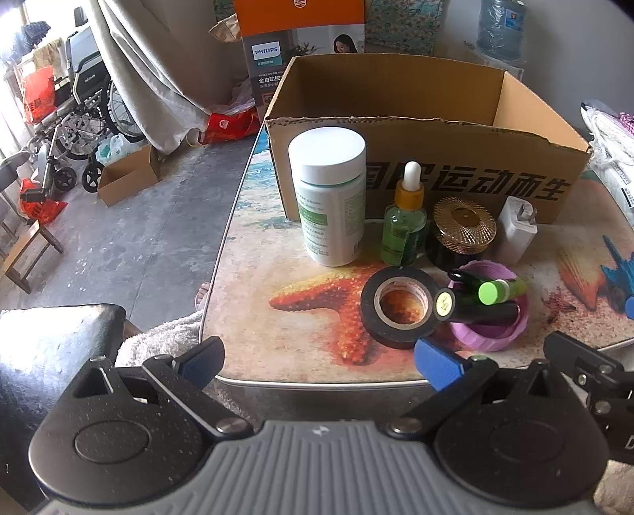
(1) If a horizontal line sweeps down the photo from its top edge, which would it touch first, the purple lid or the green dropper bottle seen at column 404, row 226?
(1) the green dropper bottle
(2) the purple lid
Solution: (1)
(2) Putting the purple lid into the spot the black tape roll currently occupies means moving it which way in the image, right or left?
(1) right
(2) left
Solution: (2)
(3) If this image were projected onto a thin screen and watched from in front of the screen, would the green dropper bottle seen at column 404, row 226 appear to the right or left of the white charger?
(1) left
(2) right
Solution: (1)
